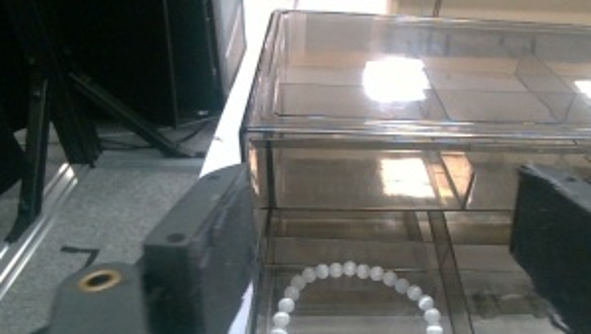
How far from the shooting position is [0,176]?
1.146m

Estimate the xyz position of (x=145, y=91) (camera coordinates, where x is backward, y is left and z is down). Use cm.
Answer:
(-147.2, 48.5, -24.3)

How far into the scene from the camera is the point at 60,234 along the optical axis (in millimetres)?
1186

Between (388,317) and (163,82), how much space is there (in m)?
1.380

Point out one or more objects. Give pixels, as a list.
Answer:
- white bead bracelet (356, 327)
- box (473, 78)

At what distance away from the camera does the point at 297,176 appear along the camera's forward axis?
15.2cm

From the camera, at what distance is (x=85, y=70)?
143.4 cm

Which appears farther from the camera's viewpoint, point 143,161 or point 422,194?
point 143,161

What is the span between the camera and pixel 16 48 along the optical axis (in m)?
1.273

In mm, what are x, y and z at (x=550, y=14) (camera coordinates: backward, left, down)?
(-1384, -860, -515)

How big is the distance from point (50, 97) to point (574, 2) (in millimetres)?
1661

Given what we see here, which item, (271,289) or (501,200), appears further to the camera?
(271,289)

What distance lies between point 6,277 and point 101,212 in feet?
0.881

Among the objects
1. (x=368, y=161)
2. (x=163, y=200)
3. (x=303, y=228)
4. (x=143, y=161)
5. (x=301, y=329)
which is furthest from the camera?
(x=143, y=161)

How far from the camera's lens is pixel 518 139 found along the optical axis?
14.0 cm

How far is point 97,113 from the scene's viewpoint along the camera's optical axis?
1509 mm

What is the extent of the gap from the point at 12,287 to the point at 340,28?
3.613 feet

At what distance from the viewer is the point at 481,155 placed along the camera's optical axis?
0.144m
